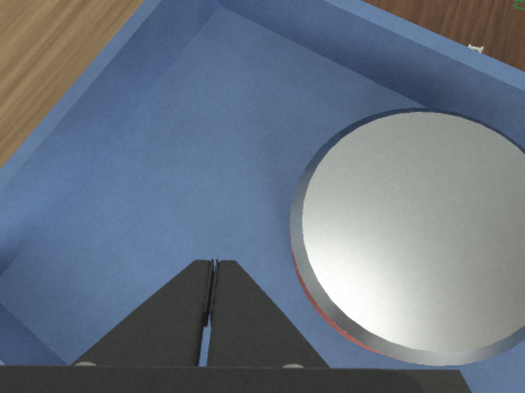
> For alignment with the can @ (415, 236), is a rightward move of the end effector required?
yes
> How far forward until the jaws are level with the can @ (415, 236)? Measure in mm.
13mm.
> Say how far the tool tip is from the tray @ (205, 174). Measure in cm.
Close to 7.1cm.
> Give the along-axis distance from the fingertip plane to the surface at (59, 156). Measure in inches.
Roughly 2.5in ahead of the tips.
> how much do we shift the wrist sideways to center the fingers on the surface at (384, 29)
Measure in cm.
Something like 6.0cm to the right.
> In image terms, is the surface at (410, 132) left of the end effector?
no
